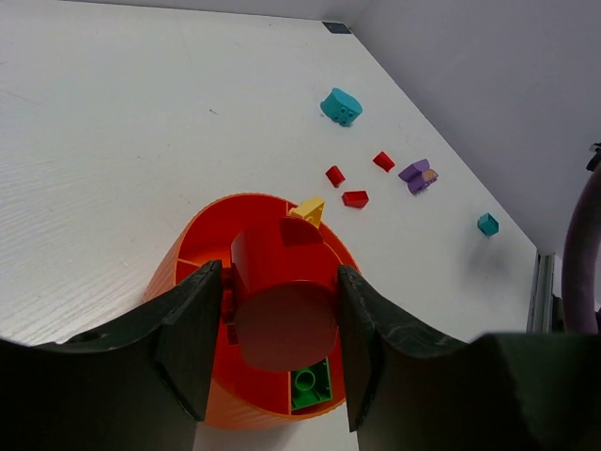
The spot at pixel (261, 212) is eight centimetres above the work surface.
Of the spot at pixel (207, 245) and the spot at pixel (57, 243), the spot at pixel (207, 245) is higher.
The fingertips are sixteen centimetres off the work surface.
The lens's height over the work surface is twenty-seven centimetres.
